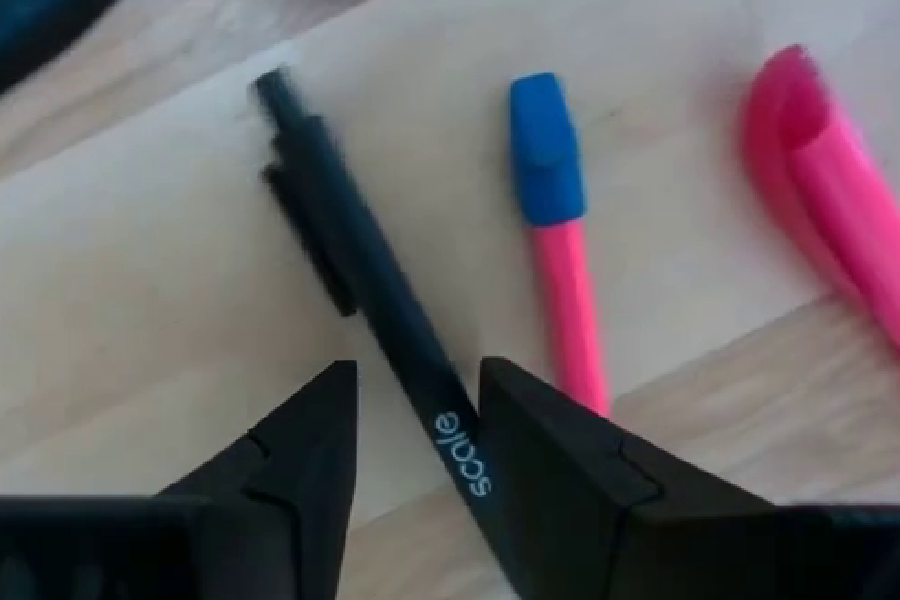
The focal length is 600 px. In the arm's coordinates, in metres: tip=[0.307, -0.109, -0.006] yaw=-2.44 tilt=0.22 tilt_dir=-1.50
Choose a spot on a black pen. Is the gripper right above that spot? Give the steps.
Black pen: at (369, 309)
Spot straight below the gripper: (423, 388)
Offset right in the image ≈ -0.011 m
Offset up in the image ≈ 0.015 m
Image right, in the arm's axes = (cos(yaw), sin(yaw)) = (cos(-2.44), sin(-2.44)) = (-0.764, -0.645)
Image up, in the arm's axes = (-sin(yaw), cos(yaw)) = (0.645, -0.764)
Move = offset right × image right + offset up × image up = -0.011 × (-0.764, -0.645) + 0.015 × (0.645, -0.764) = (0.018, -0.004) m
Goal = tip + move = (0.307, -0.109) + (0.018, -0.004) = (0.325, -0.113) m
Distance to move = √(0.018² + (-0.004)²) = 0.018 m
Lined up (within 0.02 m)? 0.018 < 0.02, so yes
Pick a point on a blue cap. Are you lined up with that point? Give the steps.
Blue cap: at (548, 160)
Spot straight below the gripper: (423, 388)
Offset right in the image ≈ 0.021 m
Offset up in the image ≈ 0.041 m
Image right, in the arm's axes = (cos(yaw), sin(yaw)) = (cos(-2.44), sin(-2.44)) = (-0.764, -0.645)
Image up, in the arm's axes = (-sin(yaw), cos(yaw)) = (0.645, -0.764)
Move = offset right × image right + offset up × image up = 0.021 × (-0.764, -0.645) + 0.041 × (0.645, -0.764) = (0.010, -0.045) m
Goal = tip + move = (0.307, -0.109) + (0.010, -0.045) = (0.317, -0.154) m
Distance to move = √(0.010² + (-0.045)²) = 0.046 m
Lined up (within 0.02 m)? 0.046 ≥ 0.02, so no
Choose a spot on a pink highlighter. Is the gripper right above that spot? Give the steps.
Pink highlighter: at (855, 197)
Spot straight below the gripper: (423, 388)
Offset right in the image ≈ 0.078 m
Offset up in the image ≈ 0.035 m
Image right, in the arm's axes = (cos(yaw), sin(yaw)) = (cos(-2.44), sin(-2.44)) = (-0.764, -0.645)
Image up, in the arm's axes = (-sin(yaw), cos(yaw)) = (0.645, -0.764)
Move = offset right × image right + offset up × image up = 0.078 × (-0.764, -0.645) + 0.035 × (0.645, -0.764) = (-0.037, -0.077) m
Goal = tip + move = (0.307, -0.109) + (-0.037, -0.077) = (0.270, -0.186) m
Distance to move = √((-0.037)² + (-0.077)²) = 0.085 m
Lined up (within 0.02 m)? 0.085 ≥ 0.02, so no
